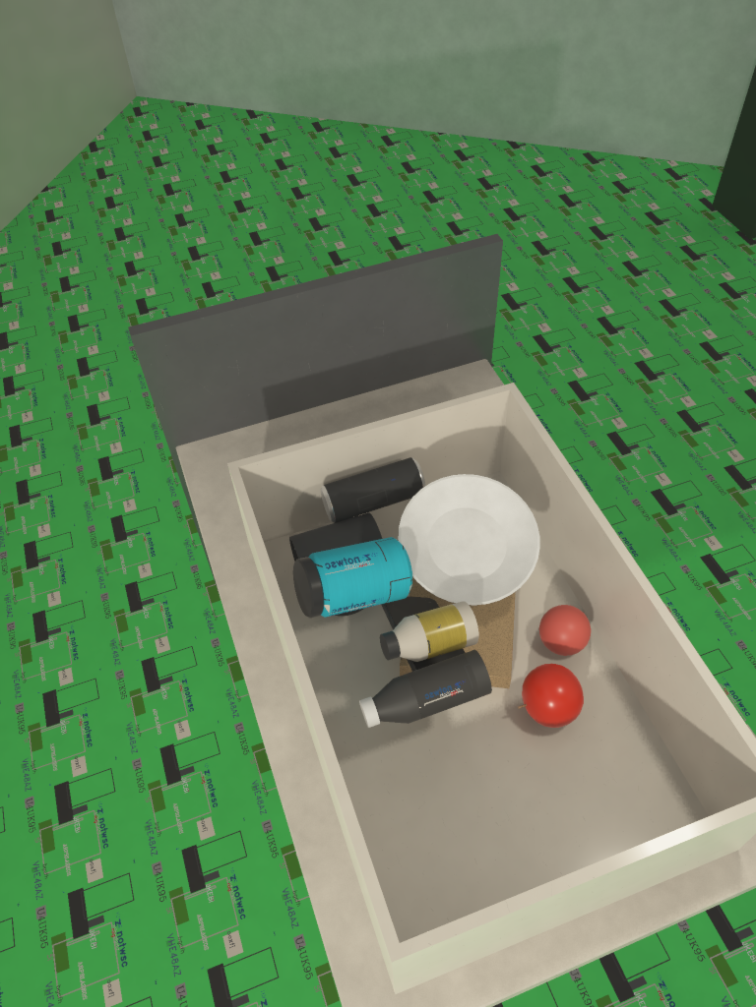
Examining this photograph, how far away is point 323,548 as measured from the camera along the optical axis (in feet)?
3.478

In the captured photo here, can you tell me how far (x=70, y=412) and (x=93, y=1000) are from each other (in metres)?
1.669

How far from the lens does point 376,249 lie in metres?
3.113

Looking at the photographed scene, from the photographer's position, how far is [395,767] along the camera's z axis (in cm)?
97.0

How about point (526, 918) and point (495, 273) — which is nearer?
point (526, 918)

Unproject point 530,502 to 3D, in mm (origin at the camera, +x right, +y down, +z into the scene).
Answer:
(214, -2, 1166)

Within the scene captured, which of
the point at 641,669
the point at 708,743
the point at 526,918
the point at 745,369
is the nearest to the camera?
the point at 526,918

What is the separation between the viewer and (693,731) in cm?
89.9

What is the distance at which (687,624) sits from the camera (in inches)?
81.62

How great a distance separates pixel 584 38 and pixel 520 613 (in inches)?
114.43

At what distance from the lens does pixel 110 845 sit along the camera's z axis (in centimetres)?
178.6

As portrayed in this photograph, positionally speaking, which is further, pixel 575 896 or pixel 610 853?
pixel 610 853

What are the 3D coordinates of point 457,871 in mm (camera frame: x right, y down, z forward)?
(86, 399, 896)

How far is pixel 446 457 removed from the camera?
118.1 centimetres

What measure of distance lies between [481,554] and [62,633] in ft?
4.844

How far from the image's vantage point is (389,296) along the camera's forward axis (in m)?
1.236

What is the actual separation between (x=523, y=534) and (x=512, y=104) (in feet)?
9.853
